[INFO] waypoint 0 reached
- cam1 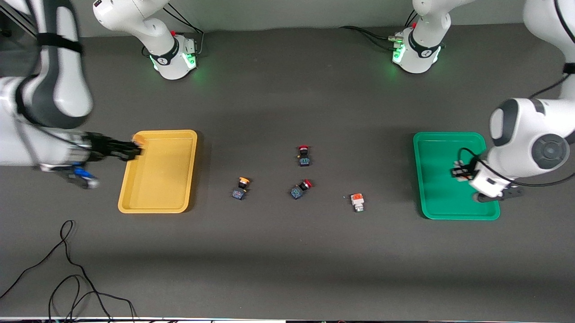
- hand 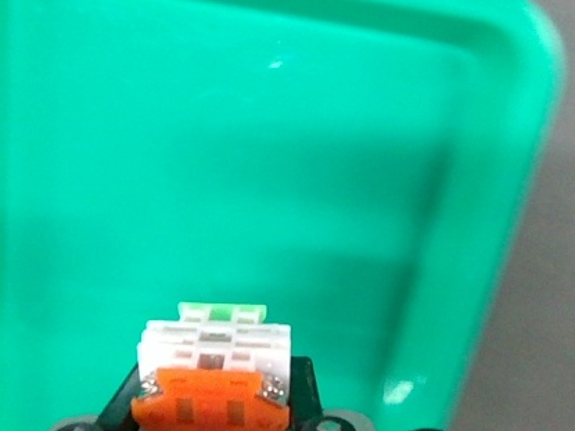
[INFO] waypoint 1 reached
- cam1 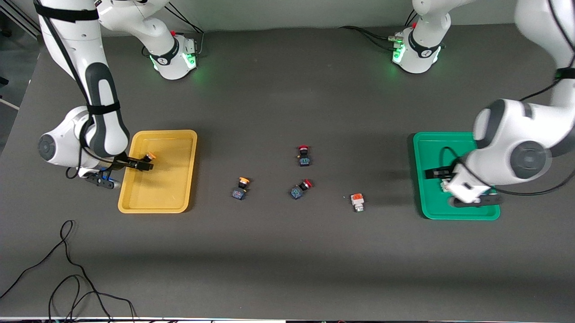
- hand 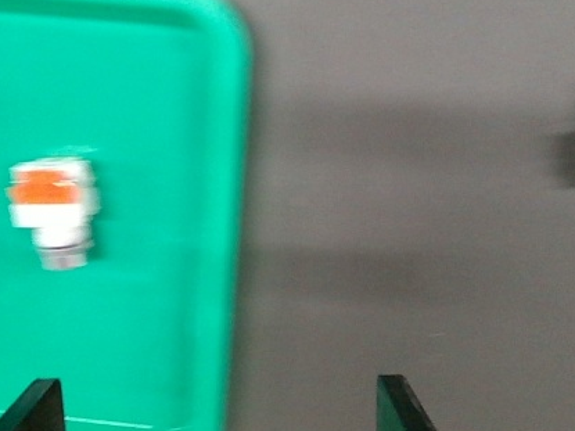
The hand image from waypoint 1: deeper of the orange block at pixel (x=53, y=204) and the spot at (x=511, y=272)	the spot at (x=511, y=272)
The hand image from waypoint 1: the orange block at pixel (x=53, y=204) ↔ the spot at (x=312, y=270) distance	162 mm
